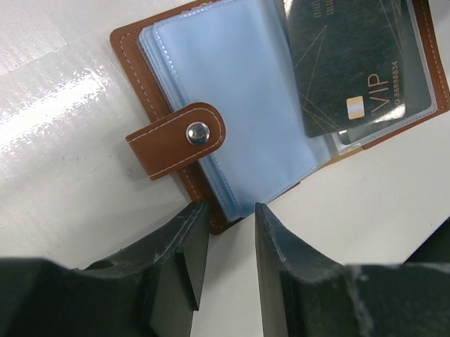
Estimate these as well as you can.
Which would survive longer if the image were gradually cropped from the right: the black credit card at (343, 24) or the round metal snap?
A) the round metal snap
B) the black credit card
A)
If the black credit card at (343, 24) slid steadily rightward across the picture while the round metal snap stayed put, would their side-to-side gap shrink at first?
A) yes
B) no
B)
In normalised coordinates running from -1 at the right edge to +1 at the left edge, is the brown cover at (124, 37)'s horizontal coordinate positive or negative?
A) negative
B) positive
B)
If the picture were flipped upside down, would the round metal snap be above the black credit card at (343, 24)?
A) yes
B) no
A)
